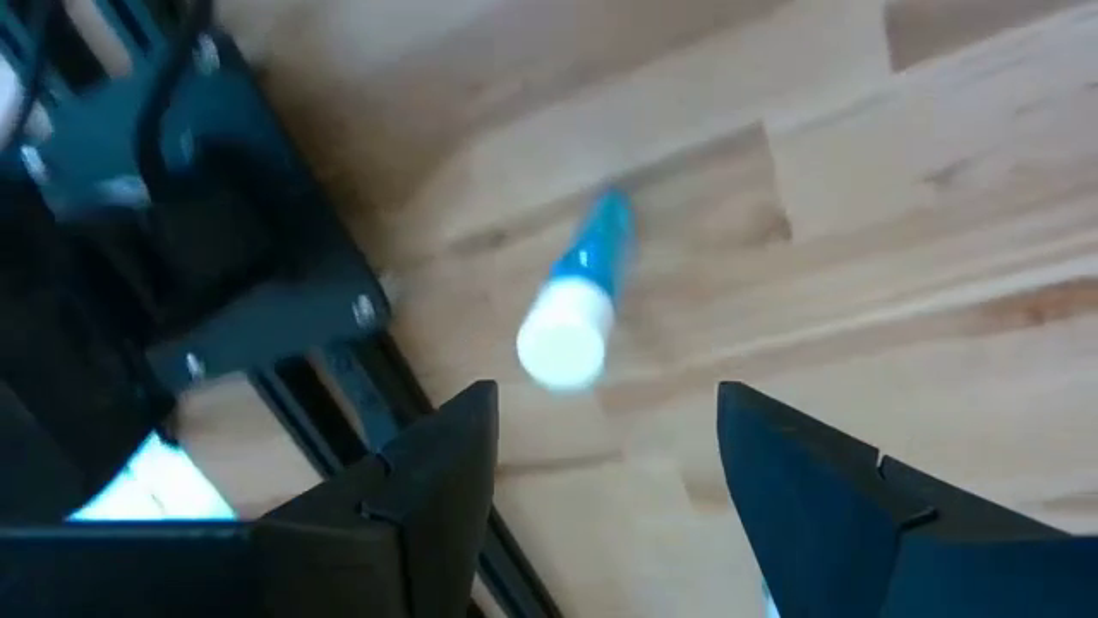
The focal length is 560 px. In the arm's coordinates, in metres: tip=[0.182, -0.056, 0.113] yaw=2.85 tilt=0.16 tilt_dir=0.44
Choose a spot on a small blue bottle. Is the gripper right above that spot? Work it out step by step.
Small blue bottle: at (575, 309)
Spot straight below the gripper: (608, 342)
Gap right in the picture: about -0.009 m
Gap up in the picture: about 0.007 m
Picture right, in the arm's axes = (cos(yaw), sin(yaw)) = (cos(2.85), sin(2.85)) = (-0.958, 0.287)
Picture up, in the arm's axes = (-sin(yaw), cos(yaw)) = (-0.287, -0.958)
Move = gap right * picture right + gap up * picture up = -0.009 * (-0.958, 0.287) + 0.007 * (-0.287, -0.958) = (0.007, -0.009) m
Target = tip + move = (0.182, -0.056) + (0.007, -0.009) = (0.189, -0.065) m
Length of the move = sqrt(0.007^2 + (-0.009)^2) = 0.011 m
Lined up (within 0.02 m)? 0.011 < 0.02, so yes
